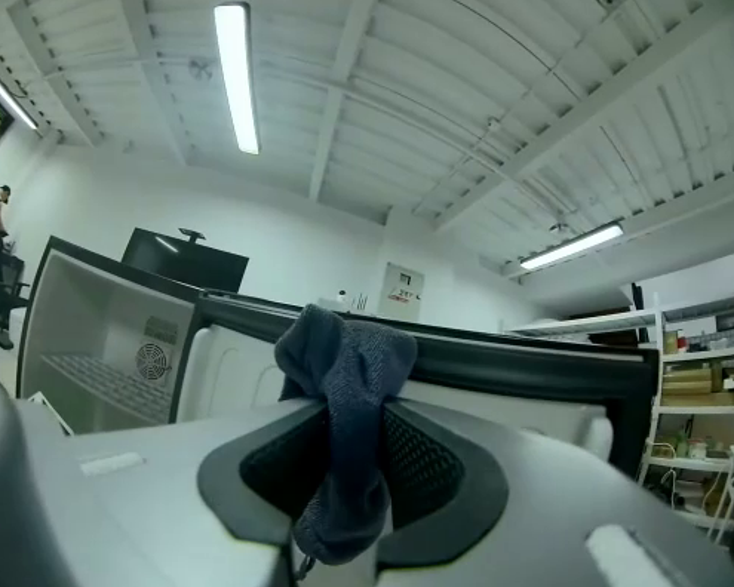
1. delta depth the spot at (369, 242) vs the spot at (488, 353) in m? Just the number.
2.5
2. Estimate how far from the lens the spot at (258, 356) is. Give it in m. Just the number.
0.2
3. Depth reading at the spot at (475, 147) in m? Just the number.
1.6
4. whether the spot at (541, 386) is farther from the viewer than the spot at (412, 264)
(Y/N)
N
